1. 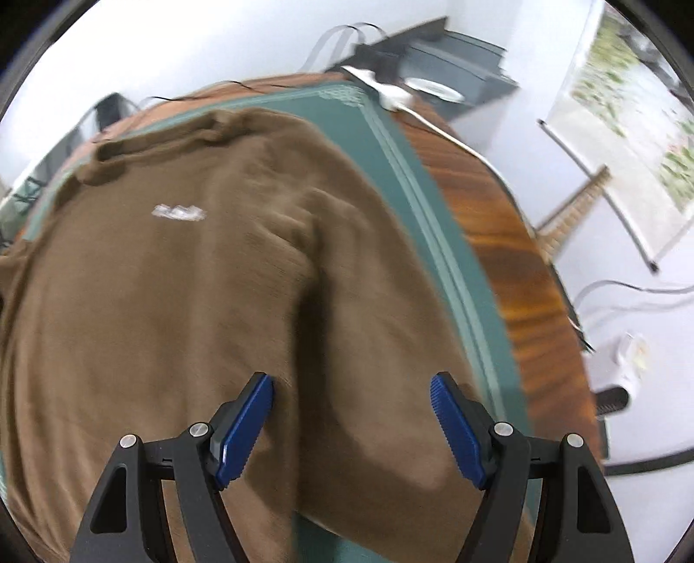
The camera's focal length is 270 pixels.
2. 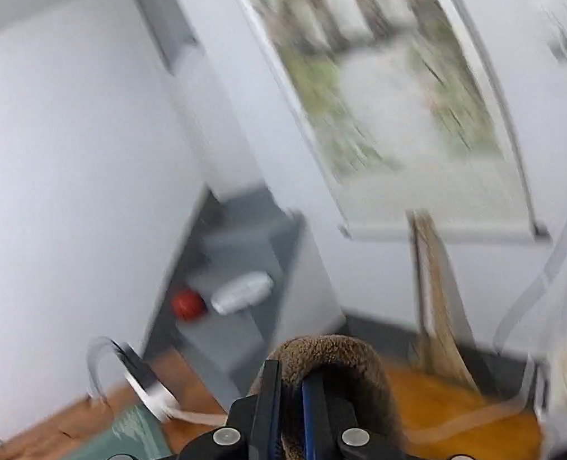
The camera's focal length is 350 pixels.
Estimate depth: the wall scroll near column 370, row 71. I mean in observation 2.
91.1 cm

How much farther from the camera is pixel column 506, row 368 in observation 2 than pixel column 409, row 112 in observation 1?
57.8 cm

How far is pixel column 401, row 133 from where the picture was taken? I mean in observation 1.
31.2 cm

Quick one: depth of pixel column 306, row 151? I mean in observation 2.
134.4 cm

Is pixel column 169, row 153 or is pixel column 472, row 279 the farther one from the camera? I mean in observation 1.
Pixel column 169, row 153

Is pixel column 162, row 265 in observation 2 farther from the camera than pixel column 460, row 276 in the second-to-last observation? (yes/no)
Yes

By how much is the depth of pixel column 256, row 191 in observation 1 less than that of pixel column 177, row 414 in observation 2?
36.5 cm

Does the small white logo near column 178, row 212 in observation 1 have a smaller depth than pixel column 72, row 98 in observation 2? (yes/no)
Yes

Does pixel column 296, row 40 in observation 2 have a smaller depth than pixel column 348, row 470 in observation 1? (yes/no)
No

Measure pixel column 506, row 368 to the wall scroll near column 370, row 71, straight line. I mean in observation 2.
104.9 cm

